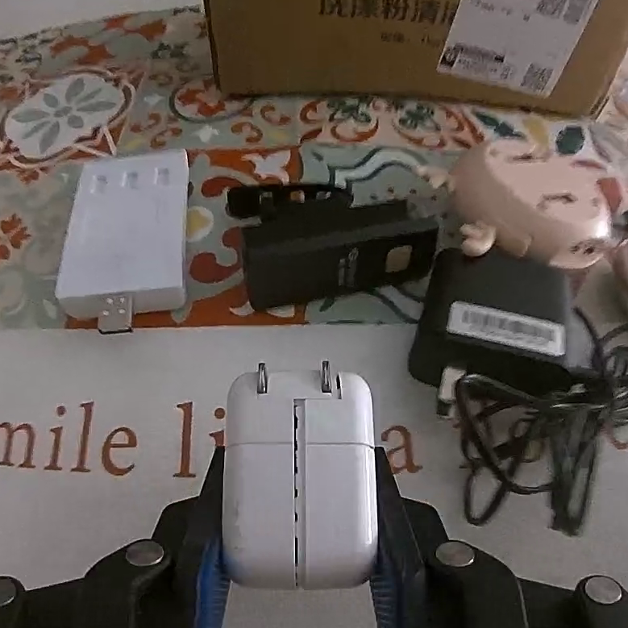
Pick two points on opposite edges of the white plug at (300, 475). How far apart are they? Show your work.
Real span ≈ 2.8 cm
Opposite edges: (224, 475), (375, 475)
Apparent span = 375 - 224 = 151 px
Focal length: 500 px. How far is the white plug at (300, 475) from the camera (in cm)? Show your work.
Depth = focal length × real span / apparent span = 500 × 2.8 / 151 = 9.3 cm
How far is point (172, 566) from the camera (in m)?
0.074
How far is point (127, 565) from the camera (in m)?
0.070
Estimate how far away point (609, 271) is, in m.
0.197
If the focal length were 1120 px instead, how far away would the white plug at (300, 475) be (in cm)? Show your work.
Depth = focal length × real span / apparent span = 1120 × 2.8 / 151 = 20.8 cm
